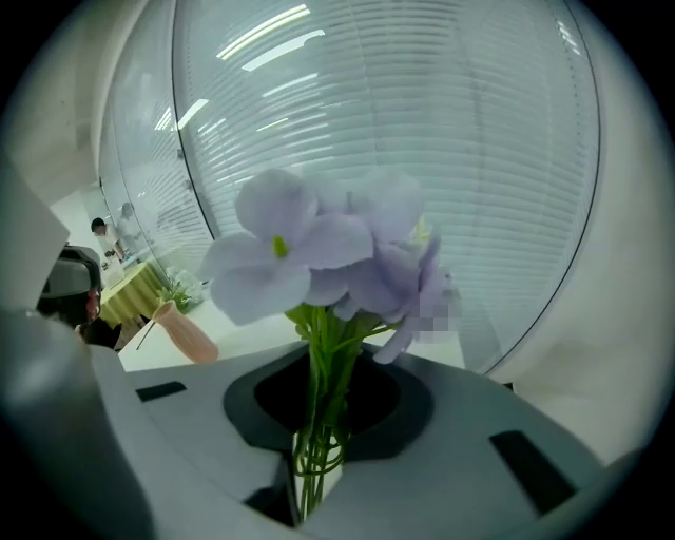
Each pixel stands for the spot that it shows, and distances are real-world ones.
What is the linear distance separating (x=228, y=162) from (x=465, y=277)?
65.1cm

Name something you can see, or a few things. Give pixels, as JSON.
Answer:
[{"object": "pink vase", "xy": [186, 331]}]

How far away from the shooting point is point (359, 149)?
0.245m

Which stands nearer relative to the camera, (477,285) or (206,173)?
(477,285)

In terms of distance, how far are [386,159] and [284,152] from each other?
0.676 ft

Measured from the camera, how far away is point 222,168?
0.339 metres

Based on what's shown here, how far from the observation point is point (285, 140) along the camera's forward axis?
26.8cm

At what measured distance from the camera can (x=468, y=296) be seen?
32.7 cm

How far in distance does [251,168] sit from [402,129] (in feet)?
1.089

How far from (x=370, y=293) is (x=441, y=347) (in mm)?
251

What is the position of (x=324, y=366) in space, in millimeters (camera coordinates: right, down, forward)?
(-7, 57, 81)

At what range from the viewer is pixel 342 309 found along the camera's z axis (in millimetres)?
80

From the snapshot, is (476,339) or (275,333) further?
(476,339)

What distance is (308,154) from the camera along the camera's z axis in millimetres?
274

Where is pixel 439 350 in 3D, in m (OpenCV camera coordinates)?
(0.171, 0.142, 0.220)

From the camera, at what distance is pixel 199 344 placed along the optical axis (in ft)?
0.716

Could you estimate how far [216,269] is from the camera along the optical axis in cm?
7.1

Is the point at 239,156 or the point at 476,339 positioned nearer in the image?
the point at 239,156
